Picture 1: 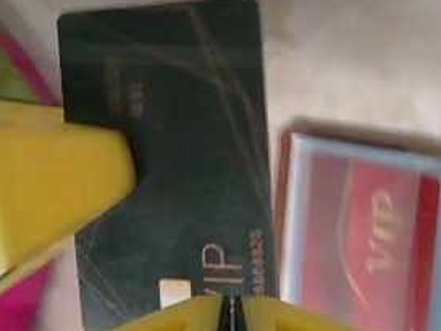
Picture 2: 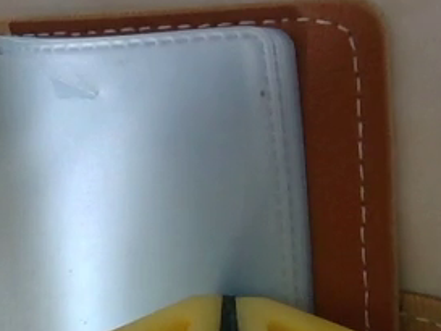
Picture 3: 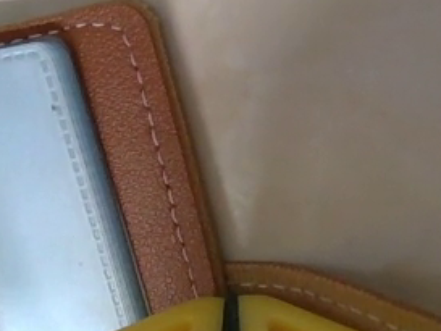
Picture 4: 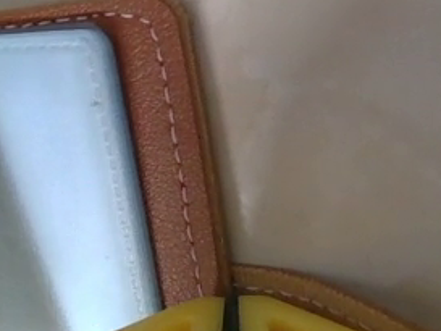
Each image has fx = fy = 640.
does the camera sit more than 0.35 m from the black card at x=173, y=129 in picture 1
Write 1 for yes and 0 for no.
0
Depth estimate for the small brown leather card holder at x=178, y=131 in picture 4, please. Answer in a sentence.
It's about 0.086 m away.
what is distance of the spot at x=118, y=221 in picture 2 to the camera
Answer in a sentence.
The camera is 0.096 m from the spot at x=118, y=221 in picture 2.
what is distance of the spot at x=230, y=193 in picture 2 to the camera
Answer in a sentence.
Its depth is about 0.088 m.
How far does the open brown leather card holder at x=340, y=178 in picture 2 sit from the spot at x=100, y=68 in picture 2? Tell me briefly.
Somewhere around 0.036 m.
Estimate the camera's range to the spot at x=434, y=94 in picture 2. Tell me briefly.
About 0.079 m from the camera.
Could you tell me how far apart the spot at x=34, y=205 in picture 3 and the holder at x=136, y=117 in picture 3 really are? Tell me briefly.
Around 0.023 m, point to point.
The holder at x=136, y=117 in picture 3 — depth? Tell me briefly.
Roughly 0.088 m from the viewpoint.
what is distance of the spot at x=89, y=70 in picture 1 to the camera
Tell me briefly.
Close to 0.160 m.
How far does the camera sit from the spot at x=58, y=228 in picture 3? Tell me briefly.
Maybe 0.098 m.
